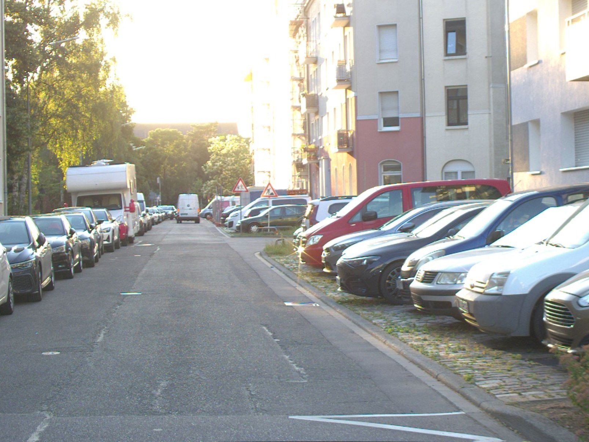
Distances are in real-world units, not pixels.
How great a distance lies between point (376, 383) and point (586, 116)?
19.9 meters

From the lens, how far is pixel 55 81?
196 ft

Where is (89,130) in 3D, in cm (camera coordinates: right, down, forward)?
(-969, -426, 5975)

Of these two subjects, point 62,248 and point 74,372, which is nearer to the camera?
point 74,372

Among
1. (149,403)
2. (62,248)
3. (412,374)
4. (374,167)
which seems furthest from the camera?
(374,167)

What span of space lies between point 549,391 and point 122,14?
2131 inches

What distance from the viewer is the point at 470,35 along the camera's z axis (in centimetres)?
6403

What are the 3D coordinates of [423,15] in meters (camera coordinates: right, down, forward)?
(6.63, -10.49, 64.68)

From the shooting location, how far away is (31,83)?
5473cm

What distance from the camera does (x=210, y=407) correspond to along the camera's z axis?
1009 centimetres

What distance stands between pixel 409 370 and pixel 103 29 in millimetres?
49147

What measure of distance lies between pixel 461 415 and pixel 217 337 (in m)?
5.98

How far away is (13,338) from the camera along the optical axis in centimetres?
1550

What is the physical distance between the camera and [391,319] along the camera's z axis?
17070 millimetres

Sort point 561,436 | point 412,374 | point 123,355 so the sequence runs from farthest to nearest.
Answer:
point 123,355, point 412,374, point 561,436

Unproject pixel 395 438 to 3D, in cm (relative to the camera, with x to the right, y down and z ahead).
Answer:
(70, 149, 868)

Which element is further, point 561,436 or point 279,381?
point 279,381

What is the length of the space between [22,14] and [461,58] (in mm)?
22435

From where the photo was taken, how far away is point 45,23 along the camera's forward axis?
54183mm

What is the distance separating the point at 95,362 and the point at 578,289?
4970 millimetres

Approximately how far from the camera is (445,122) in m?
64.5

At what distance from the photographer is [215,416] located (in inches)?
387

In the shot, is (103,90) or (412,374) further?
(103,90)
